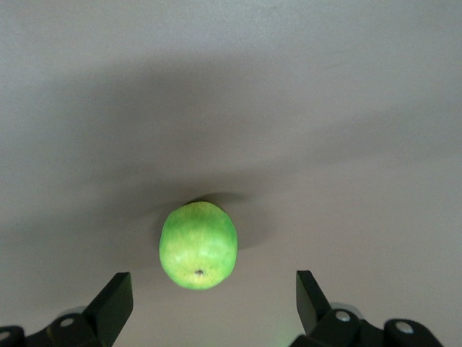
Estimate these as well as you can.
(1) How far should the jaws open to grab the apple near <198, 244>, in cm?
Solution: 7.6 cm
